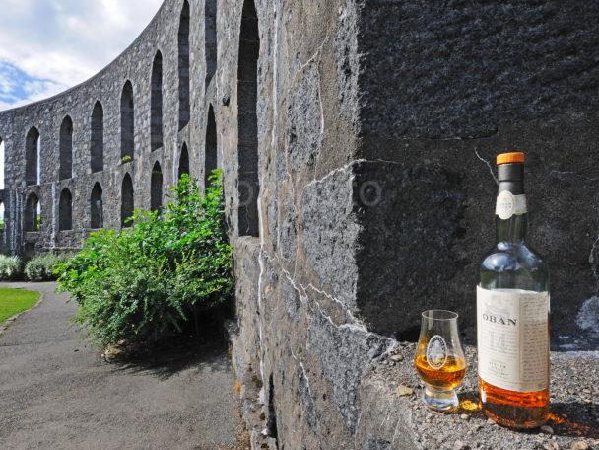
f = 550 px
Prompt: Figure out the length of the whisky bottle at (512, 312). Report lengths in inches.
Response: 12 in

Prompt: Check whether the width of the tulip-shaped tasting glass at (440, 359) is under 3.2 in. Answer yes or no.
Response: yes

Prompt: To pick up the whisky bottle at (512, 312), how wide is it across, in inches?
Response: 3 in

